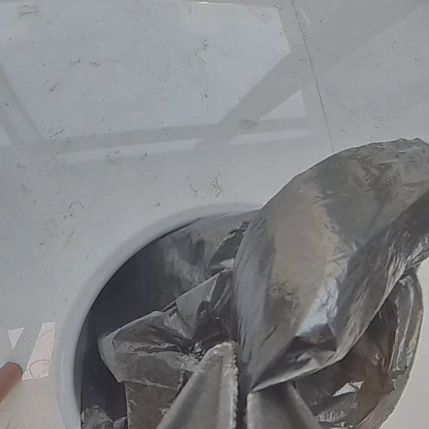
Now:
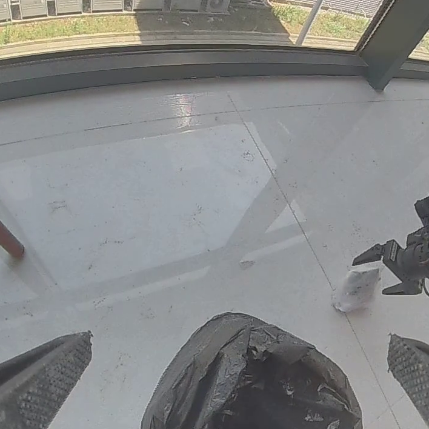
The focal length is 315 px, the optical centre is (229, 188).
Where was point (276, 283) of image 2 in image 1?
[279, 157]
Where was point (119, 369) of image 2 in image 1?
[67, 220]
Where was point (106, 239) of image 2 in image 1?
[81, 58]
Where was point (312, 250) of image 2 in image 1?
[328, 131]
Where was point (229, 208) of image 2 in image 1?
[243, 54]
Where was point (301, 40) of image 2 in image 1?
out of view
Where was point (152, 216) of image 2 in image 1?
[145, 40]
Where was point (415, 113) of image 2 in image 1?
out of view
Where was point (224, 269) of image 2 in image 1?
[221, 123]
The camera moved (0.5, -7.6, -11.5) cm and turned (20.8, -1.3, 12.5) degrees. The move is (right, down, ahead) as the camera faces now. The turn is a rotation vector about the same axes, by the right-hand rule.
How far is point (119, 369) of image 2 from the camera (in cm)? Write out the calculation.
In image 1: (67, 220)
Lens distortion: too large to triangulate
Depth ≈ 44.9 cm
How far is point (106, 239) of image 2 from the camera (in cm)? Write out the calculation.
In image 1: (81, 58)
Lens distortion: too large to triangulate
Depth ≈ 55.6 cm
